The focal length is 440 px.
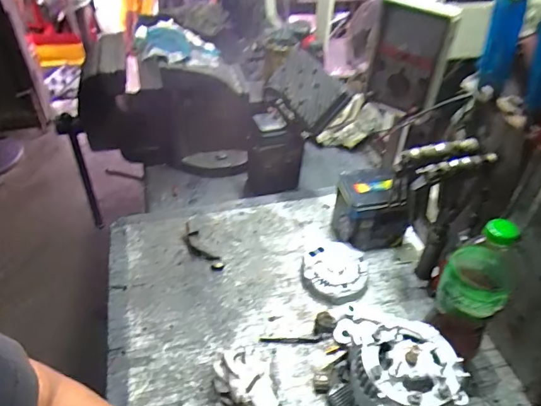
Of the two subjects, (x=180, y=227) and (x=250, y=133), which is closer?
(x=180, y=227)

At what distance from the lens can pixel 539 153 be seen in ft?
1.64

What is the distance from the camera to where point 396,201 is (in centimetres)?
74.3

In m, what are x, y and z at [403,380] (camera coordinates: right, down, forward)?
(0.151, 0.202, 0.495)

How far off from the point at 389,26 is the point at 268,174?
41.0cm

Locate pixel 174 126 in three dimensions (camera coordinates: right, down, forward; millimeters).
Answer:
(-209, -168, 956)

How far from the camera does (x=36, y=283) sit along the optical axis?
79.41 inches

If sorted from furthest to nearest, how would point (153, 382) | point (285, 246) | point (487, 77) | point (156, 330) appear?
point (285, 246) > point (156, 330) > point (153, 382) > point (487, 77)

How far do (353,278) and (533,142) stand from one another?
348 mm

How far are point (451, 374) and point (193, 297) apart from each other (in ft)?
1.35

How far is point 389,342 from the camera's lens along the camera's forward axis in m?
0.53

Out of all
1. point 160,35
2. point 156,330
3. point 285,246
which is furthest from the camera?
point 160,35

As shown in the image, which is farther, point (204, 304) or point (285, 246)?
point (285, 246)

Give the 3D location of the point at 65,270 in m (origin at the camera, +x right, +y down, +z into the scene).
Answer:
(-0.954, 0.312, 2.027)

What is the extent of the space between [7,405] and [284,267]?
0.53 meters

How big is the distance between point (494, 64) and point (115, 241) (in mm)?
677

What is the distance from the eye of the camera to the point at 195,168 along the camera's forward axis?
99.5 centimetres

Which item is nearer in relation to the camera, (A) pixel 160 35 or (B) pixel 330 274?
(B) pixel 330 274

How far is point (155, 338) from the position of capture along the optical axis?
2.203ft

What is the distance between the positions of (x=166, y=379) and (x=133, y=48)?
2.022 ft

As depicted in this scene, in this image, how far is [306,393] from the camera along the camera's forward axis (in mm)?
614

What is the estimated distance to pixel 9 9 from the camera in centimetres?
218.5

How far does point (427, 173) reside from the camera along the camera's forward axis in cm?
59.9
